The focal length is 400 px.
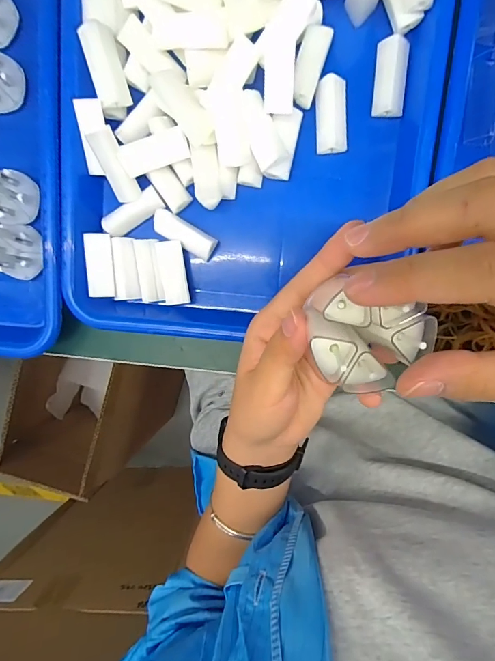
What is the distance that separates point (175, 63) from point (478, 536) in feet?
1.183

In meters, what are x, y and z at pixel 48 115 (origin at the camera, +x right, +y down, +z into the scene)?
(-0.133, -0.144, 0.291)

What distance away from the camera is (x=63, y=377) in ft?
2.770

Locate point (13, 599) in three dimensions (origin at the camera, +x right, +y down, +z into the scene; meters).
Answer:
(-0.362, 0.420, 0.611)

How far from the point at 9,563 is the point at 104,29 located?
2.762 ft

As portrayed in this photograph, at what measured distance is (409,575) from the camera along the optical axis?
213 mm

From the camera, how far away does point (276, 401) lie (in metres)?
0.216

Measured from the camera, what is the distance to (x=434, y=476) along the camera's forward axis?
0.293m

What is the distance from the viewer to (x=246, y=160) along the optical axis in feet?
0.954

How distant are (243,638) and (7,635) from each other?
56.4 cm

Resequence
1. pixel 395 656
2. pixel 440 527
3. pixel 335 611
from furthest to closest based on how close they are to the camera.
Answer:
pixel 440 527, pixel 335 611, pixel 395 656

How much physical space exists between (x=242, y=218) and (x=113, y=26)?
144mm

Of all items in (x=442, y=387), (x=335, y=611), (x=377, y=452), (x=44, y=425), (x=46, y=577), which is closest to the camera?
(x=442, y=387)

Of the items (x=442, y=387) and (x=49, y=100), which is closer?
(x=442, y=387)

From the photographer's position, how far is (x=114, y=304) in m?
0.315

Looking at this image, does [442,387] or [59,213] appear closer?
[442,387]

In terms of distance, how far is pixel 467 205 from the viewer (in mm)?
122

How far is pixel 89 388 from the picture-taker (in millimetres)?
927

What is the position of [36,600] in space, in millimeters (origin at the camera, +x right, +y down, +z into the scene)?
(-328, 424, 612)

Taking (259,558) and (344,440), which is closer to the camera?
(259,558)

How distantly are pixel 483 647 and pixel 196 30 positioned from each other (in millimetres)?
383

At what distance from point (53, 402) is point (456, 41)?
2.774 ft

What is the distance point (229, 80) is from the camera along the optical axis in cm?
26.8
